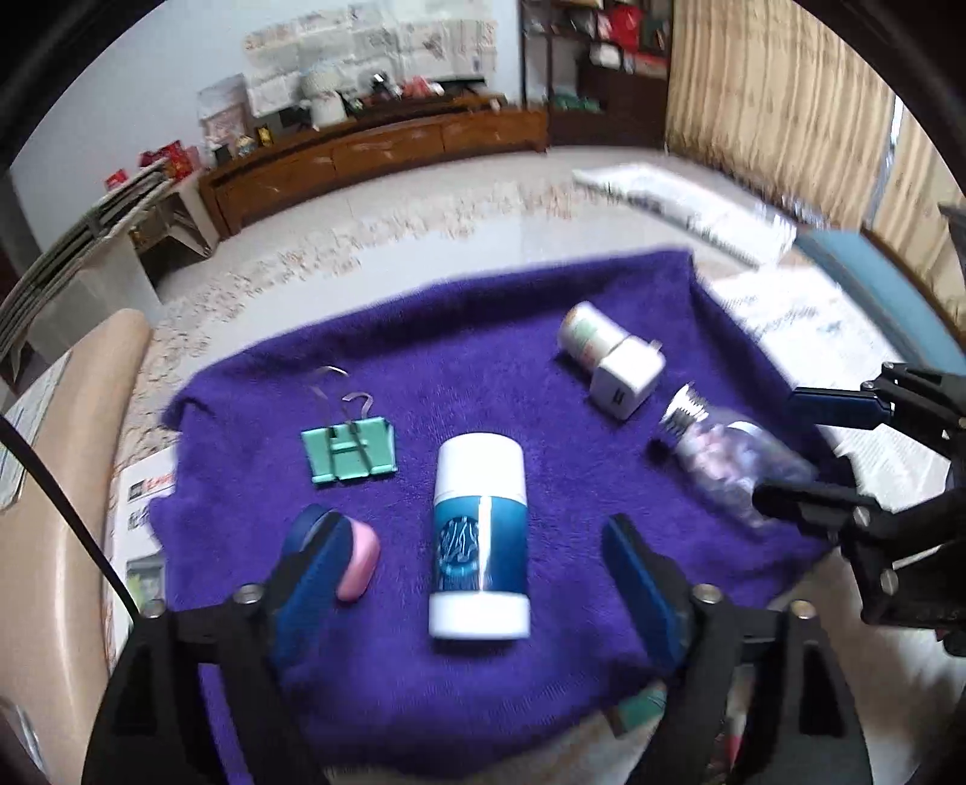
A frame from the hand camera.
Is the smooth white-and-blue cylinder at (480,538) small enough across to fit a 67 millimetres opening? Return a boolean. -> True
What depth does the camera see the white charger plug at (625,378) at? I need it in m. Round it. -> 0.16
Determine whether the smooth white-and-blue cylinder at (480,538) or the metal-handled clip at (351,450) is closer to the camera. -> smooth white-and-blue cylinder
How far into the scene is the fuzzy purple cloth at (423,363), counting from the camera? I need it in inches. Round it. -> 8
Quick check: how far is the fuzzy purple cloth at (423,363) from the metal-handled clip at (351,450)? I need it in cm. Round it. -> 7
